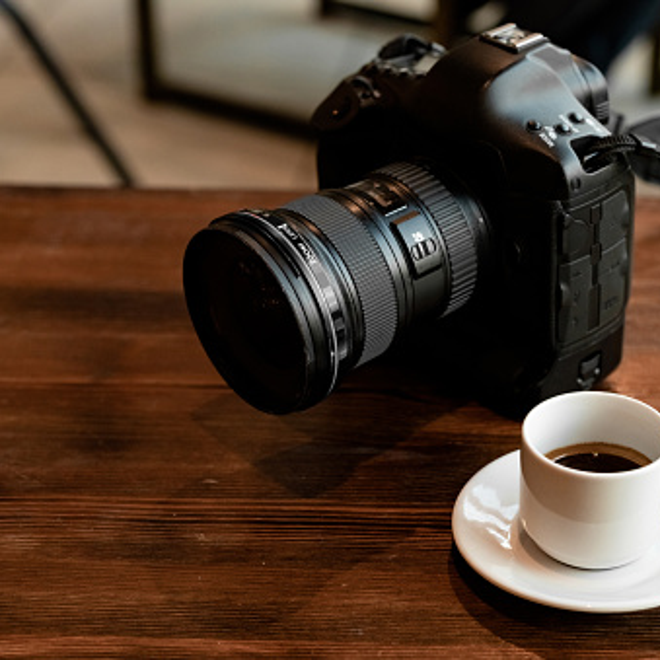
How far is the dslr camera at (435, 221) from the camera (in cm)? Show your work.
Opposite edges: (185, 249), (631, 247)
Physical size ≈ 28.3 cm
Size in pixels = √((631 − 185)² + (249 − 247)²) = 446 px
Focal length ≈ 1260 px
Depth = focal length × physical size ÷ size in pixels = 1260 × 28.3 ÷ 446 = 80.0 cm
